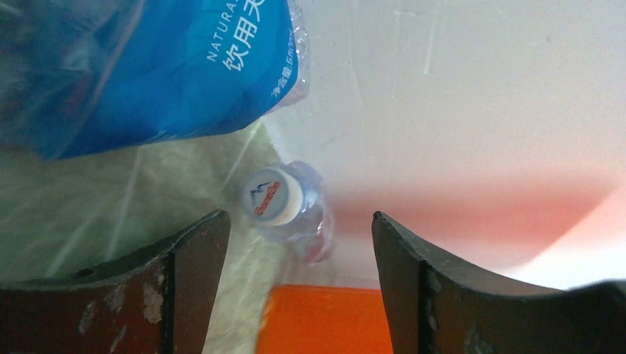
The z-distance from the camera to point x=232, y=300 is 18.3 cm.
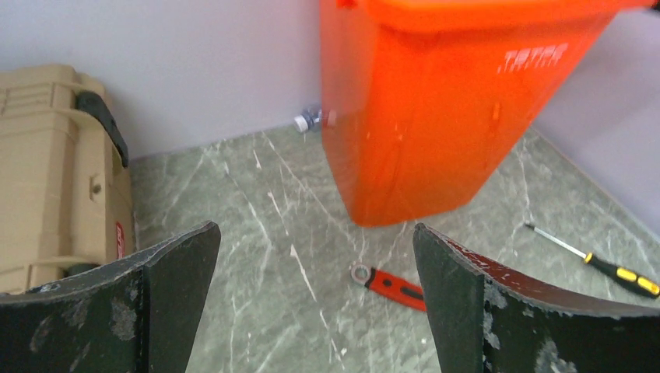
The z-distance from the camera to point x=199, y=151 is 65.2 cm.
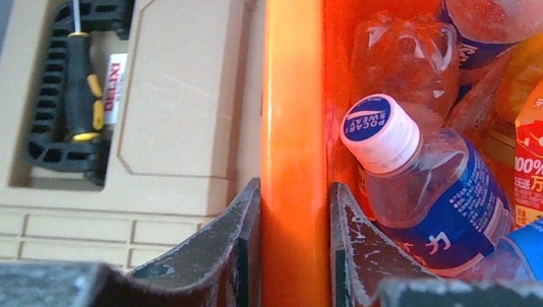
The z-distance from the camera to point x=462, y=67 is 23.3 cm.
